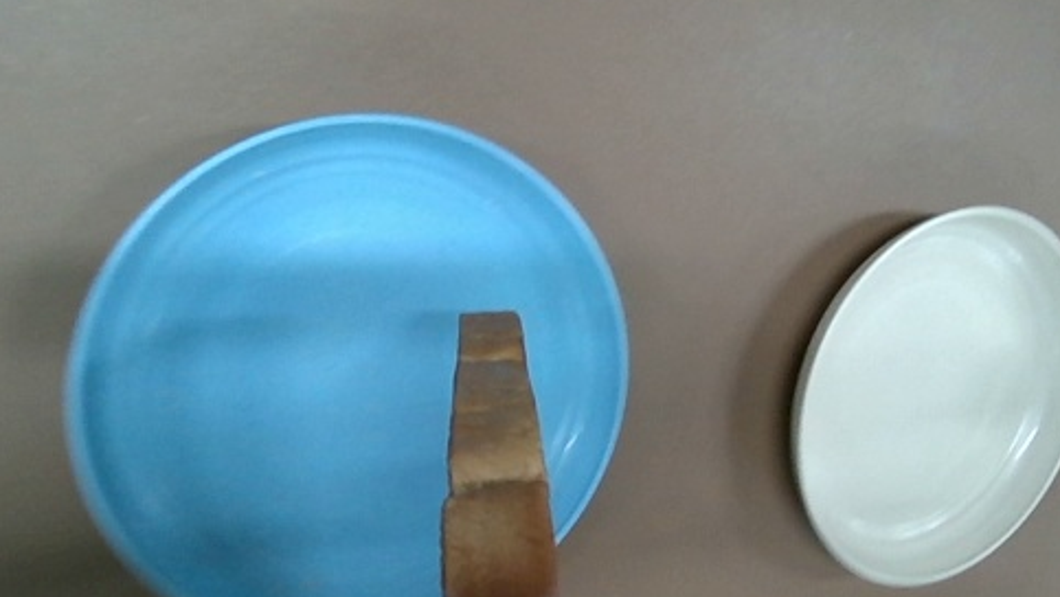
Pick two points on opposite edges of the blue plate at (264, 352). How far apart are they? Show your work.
Actual size ~ 20.0 cm
Edge pixels: (112, 545), (574, 210)
Size in the image = sqrt((574 - 112)**2 + (545 - 210)**2) = 571 px
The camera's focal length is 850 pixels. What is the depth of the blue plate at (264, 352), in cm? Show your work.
Distance from the camera = focal length * actual size / size in the image = 850 * 20.0 / 571 = 29.8 cm
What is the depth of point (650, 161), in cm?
36.0
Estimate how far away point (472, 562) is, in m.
0.127
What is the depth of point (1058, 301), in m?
0.457
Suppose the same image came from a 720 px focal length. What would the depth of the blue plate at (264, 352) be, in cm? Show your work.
Distance from the camera = focal length * actual size / size in the image = 720 * 20.0 / 571 = 25.2 cm
